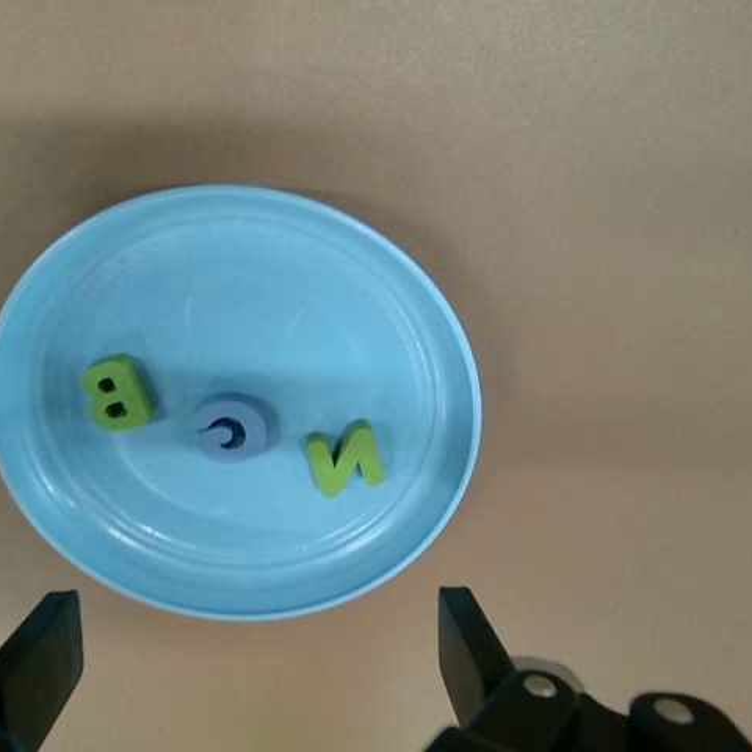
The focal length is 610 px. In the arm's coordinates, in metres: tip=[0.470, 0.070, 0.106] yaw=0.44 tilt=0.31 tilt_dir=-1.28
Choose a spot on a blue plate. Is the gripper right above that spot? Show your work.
Blue plate: at (235, 282)
Going straight down, the gripper lands at: (282, 414)
Error right in the image ≈ -0.018 m
Error up in the image ≈ 0.059 m
Image right, in the arm's axes = (cos(yaw), sin(yaw)) = (cos(0.44), sin(0.44)) = (0.905, 0.426)
Image up, in the arm's axes = (-sin(yaw), cos(yaw)) = (-0.426, 0.905)
Move = error right * image right + error up * image up = -0.018 * (0.905, 0.426) + 0.059 * (-0.426, 0.905) = (-0.041, 0.046) m
New position = tip + move = (0.470, 0.070) + (-0.041, 0.046) = (0.429, 0.116) m
Distance to move = sqrt((-0.041)^2 + 0.046^2) = 0.062 m
Lined up (within 0.02 m)? 0.062 >= 0.02, so no
